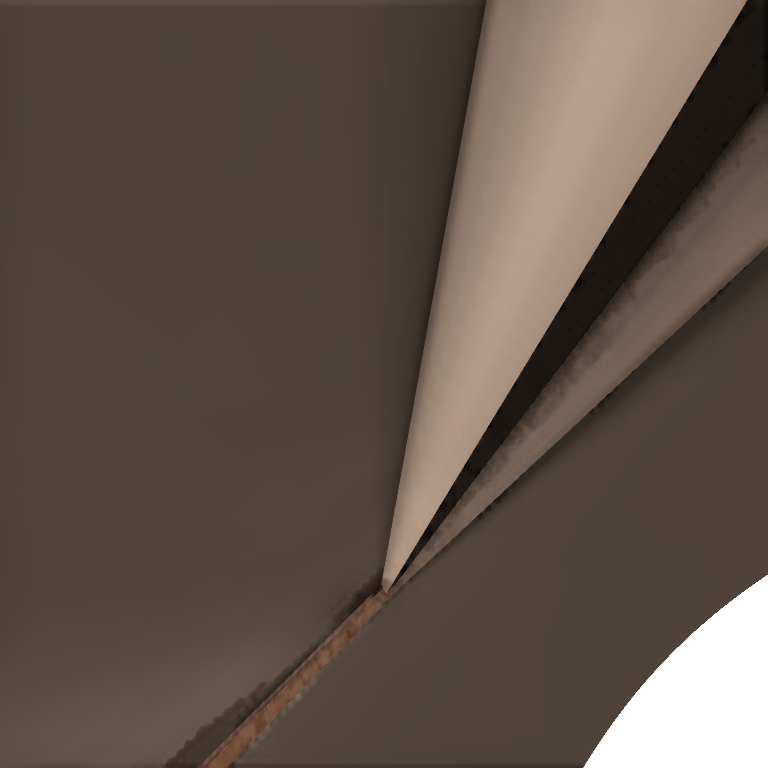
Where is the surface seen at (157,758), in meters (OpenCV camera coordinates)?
(-0.341, 0.563, 0.419)

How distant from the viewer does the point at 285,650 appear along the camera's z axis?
611 millimetres

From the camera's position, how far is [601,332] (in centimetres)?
15.3

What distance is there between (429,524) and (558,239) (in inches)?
12.35

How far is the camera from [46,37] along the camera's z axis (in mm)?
36

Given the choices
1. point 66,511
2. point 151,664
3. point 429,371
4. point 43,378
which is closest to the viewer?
point 43,378

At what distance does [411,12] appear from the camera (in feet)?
0.190

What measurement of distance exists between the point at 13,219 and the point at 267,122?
0.044 metres

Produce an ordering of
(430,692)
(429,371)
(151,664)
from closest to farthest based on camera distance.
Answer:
(430,692)
(429,371)
(151,664)

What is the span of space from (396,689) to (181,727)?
0.625 m

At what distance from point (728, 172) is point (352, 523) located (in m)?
0.332

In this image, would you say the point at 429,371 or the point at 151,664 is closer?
the point at 429,371

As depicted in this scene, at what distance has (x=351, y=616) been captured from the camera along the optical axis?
1.533 meters

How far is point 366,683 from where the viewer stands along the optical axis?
0.208 ft

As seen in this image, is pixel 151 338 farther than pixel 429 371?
No

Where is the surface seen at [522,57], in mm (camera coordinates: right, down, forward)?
(33, -77, 65)

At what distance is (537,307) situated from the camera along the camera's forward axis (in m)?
0.092

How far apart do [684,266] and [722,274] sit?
0.039ft

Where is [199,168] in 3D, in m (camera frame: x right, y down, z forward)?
(-0.034, -0.040, 0.052)

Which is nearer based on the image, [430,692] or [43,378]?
[430,692]

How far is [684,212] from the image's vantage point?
0.360ft

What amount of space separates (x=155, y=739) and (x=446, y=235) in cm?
60.3

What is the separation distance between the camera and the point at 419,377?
0.171m
